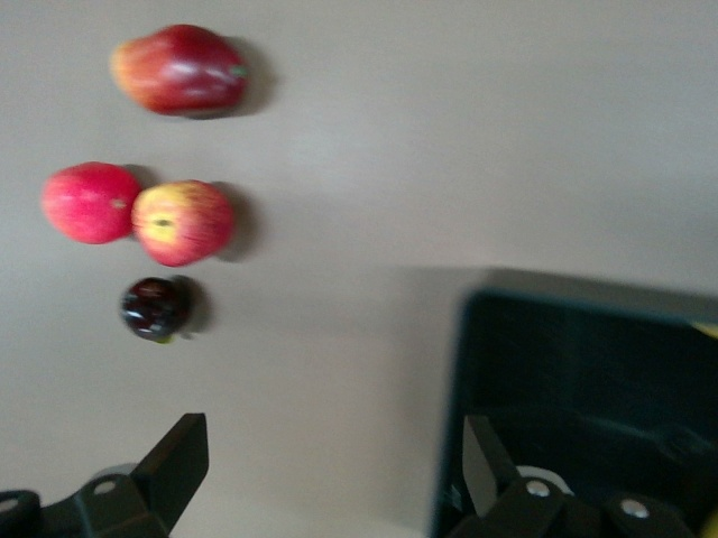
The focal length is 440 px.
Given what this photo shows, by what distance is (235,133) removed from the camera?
0.38 metres

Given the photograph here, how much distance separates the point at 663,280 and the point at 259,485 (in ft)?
1.37

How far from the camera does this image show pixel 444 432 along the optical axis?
37.3cm

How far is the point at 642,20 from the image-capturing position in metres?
0.27

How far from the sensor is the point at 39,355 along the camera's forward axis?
1.740 ft

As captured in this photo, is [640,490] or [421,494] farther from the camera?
[421,494]

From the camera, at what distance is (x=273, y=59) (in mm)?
352

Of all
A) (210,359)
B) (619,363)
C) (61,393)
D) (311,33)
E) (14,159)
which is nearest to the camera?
(619,363)

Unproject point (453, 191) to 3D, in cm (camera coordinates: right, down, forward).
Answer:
(6.9, -6.3, 32.9)

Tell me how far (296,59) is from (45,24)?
27.4 cm

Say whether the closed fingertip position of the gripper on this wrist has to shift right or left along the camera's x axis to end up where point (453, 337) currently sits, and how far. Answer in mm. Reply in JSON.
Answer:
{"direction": "right", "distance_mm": 84}

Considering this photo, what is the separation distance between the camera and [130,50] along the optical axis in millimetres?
339

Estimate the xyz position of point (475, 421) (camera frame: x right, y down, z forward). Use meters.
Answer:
(0.037, 0.048, 0.141)

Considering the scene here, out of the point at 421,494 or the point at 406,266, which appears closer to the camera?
the point at 406,266

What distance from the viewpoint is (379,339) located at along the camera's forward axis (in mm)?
374

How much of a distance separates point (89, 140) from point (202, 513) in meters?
0.42

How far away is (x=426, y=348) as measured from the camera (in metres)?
0.36

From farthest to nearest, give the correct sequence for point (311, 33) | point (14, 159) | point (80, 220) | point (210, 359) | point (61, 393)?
point (61, 393) > point (14, 159) > point (210, 359) > point (80, 220) > point (311, 33)

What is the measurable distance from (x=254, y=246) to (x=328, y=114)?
0.13m

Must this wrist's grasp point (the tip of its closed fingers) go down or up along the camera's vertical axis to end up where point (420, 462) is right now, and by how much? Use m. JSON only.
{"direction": "down", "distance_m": 0.107}

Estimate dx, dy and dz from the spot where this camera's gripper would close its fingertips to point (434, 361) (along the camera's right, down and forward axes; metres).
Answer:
(0.070, 0.011, 0.199)

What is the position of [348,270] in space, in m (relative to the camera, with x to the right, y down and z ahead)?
(-0.012, -0.003, 0.370)

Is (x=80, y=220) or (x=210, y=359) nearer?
(x=80, y=220)

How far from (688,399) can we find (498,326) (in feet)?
0.45

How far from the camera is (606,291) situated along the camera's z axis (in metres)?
0.31

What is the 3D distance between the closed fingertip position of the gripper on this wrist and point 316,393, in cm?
25.2

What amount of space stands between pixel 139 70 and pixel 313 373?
29.0 cm
